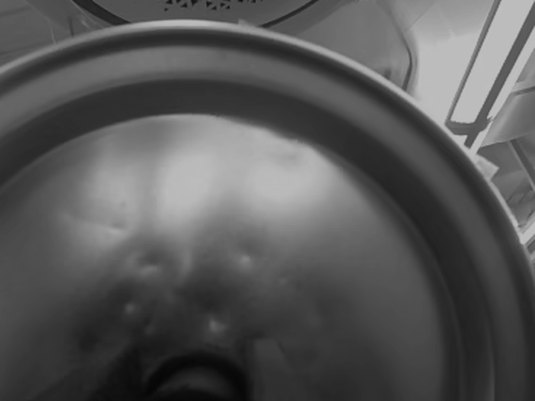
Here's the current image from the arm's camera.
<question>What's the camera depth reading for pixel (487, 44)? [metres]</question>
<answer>It's about 1.94 m away.</answer>
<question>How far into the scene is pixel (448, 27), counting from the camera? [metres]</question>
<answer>Around 2.22 m.</answer>
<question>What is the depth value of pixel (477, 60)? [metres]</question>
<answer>Somewhere near 2.02 m.</answer>
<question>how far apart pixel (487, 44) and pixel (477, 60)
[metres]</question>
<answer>They're about 0.09 m apart.</answer>
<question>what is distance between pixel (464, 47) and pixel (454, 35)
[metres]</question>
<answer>Estimated: 0.06 m.</answer>
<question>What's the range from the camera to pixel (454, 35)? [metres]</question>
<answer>Around 2.20 m.</answer>
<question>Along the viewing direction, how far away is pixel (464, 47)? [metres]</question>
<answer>2.20 m.</answer>
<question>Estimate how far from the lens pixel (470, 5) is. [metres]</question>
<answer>Maybe 2.27 m.</answer>
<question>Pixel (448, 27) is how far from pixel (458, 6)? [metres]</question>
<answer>Looks like 0.12 m.</answer>
